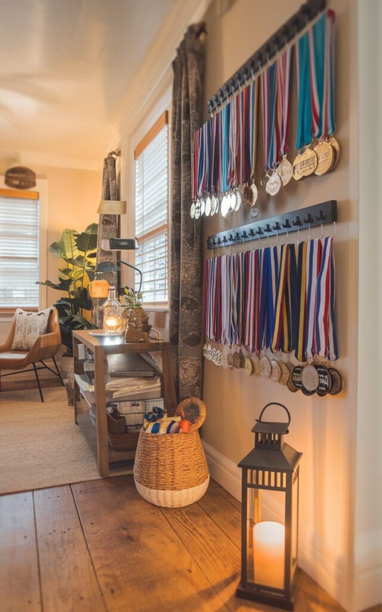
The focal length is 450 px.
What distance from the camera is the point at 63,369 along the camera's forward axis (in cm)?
454

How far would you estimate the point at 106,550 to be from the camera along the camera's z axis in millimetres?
1690

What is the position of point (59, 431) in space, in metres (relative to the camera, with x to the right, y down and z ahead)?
(-0.95, 0.90, 3.22)

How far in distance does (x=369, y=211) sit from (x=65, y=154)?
15.3 ft

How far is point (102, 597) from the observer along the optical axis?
143 centimetres

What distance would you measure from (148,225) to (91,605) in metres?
2.76

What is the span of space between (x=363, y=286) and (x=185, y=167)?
143 cm

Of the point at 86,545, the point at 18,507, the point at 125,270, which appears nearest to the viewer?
the point at 86,545

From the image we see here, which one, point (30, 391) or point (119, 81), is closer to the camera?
point (119, 81)

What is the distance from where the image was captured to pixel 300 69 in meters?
1.56

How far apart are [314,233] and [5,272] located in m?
4.52

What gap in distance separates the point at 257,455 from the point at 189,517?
68 centimetres

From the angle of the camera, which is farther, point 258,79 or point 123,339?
point 123,339

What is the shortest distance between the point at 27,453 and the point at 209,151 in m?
2.06

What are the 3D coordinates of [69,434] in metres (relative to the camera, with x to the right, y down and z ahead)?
(-0.85, 0.90, 3.15)

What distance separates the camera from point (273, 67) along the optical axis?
5.73 ft

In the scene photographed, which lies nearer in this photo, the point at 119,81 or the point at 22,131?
the point at 119,81

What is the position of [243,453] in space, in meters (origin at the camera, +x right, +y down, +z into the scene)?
(0.25, 0.69, 2.10)

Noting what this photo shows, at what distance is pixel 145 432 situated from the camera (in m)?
2.08

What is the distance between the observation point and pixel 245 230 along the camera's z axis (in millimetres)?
2004

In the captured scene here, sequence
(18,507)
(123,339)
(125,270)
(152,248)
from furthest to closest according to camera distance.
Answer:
(125,270), (152,248), (123,339), (18,507)

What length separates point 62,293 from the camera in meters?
5.46

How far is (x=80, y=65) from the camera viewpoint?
332 cm
